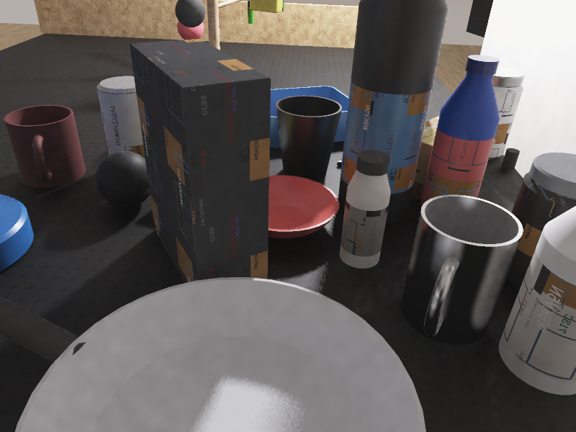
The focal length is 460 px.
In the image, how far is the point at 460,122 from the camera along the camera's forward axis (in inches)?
18.81

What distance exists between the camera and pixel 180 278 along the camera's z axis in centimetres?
45.2

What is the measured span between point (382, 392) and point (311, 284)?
15.1cm

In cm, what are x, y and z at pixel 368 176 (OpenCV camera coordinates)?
(7.4, -3.6, 43.0)

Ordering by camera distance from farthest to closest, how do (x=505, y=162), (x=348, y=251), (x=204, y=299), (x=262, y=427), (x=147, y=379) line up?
(x=505, y=162), (x=348, y=251), (x=204, y=299), (x=147, y=379), (x=262, y=427)

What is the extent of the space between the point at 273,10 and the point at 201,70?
2.279 feet

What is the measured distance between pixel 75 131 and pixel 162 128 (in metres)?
0.280

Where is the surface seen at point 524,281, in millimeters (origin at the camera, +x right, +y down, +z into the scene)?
(180, 50, 353)

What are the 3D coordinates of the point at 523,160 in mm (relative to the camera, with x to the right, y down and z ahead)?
(552, -131, 1086)

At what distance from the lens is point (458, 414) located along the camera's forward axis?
33.5 centimetres

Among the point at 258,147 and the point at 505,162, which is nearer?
the point at 258,147

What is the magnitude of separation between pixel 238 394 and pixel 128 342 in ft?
0.302

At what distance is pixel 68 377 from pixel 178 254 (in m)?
0.156

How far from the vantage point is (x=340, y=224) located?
54.7 centimetres

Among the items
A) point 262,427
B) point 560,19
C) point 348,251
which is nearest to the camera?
point 262,427

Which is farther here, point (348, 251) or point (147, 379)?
point (348, 251)

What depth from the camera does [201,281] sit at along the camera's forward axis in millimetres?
380

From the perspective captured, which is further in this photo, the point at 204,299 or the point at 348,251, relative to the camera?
the point at 348,251

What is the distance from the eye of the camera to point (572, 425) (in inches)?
13.01

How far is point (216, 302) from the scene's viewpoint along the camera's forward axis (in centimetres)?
38.2

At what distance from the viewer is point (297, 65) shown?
1185 mm

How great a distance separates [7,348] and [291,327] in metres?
0.228

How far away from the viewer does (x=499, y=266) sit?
1.154 feet
